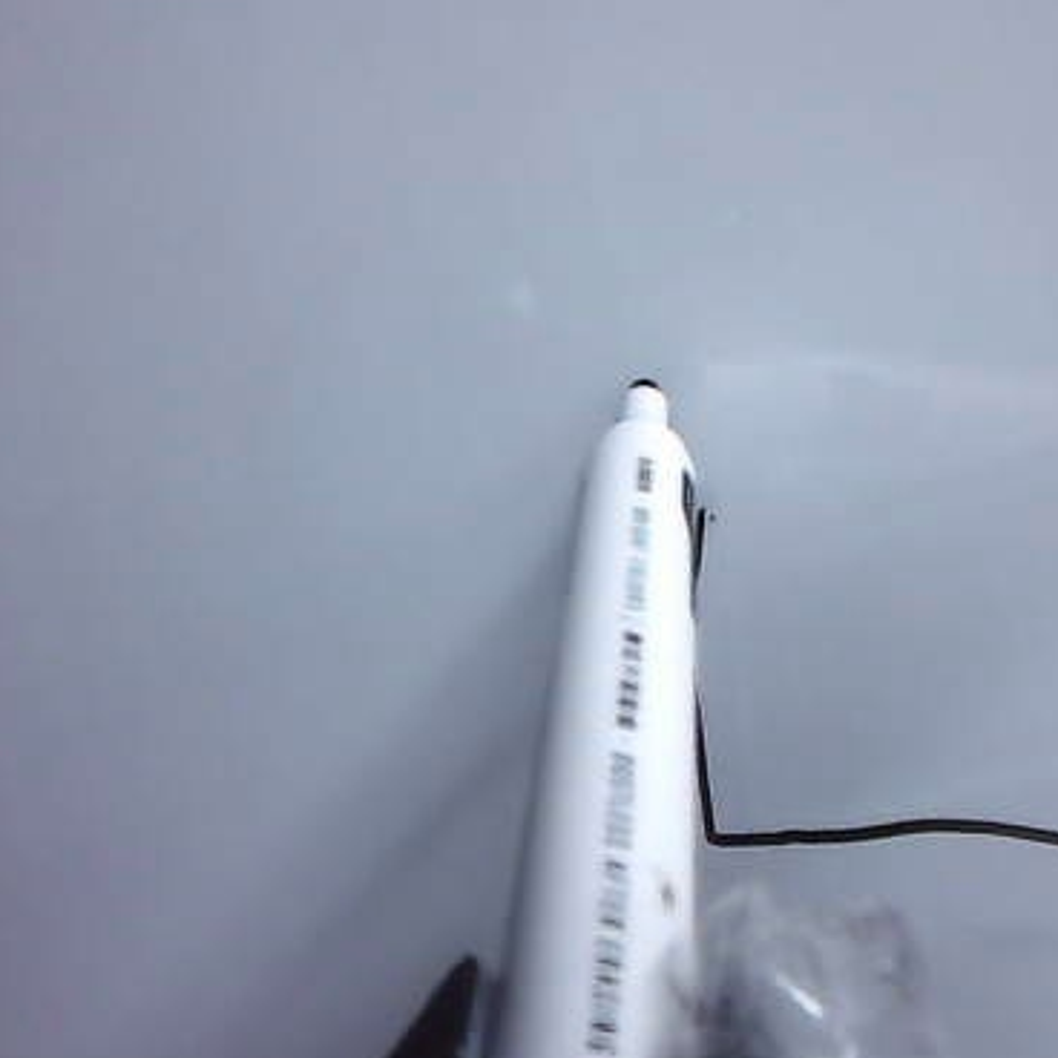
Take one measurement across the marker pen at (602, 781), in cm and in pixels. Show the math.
Real size: about 1.4 cm
Edge pixels: (542, 772), (700, 798)
Apparent size = sqrt((700 - 542)^2 + (798 - 772)^2) = 160 px
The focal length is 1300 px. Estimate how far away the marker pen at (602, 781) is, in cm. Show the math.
Depth = focal length * real size / apparent size = 1300 * 1.4 / 160 = 11.4 cm
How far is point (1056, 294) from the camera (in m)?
0.175
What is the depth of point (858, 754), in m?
0.191
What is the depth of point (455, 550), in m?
0.203
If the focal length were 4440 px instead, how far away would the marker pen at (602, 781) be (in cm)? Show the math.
Depth = focal length * real size / apparent size = 4440 * 1.4 / 160 = 38.9 cm
